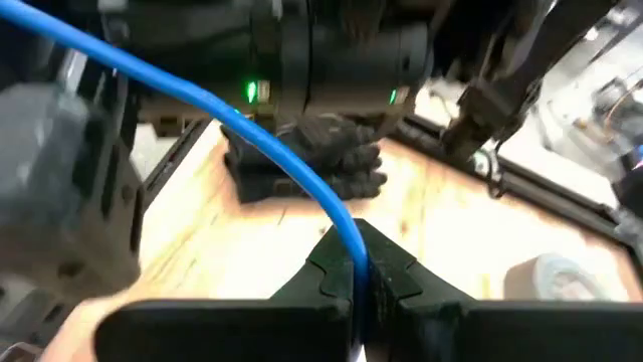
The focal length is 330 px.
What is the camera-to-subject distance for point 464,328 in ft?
0.12

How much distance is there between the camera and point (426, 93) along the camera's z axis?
64.2 cm

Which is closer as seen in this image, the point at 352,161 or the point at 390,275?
the point at 390,275

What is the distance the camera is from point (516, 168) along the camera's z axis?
58.3cm

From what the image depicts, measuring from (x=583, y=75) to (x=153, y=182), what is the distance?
4.57 m

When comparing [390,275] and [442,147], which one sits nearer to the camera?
[390,275]

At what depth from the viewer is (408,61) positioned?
0.13m

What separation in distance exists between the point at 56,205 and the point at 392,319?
68 mm

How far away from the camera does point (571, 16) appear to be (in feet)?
1.04

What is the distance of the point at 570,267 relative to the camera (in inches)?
16.78

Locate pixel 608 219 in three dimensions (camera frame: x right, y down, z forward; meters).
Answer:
(0.528, 0.074, 0.590)

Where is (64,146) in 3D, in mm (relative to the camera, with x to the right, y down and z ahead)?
(-53, -7, 66)

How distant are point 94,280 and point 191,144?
335mm

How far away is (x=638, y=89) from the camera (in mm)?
3302

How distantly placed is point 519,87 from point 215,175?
0.38 metres

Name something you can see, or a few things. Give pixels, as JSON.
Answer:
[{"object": "thin blue cord", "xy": [251, 136]}]

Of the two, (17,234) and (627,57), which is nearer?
(17,234)

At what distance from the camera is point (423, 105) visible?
1.992ft
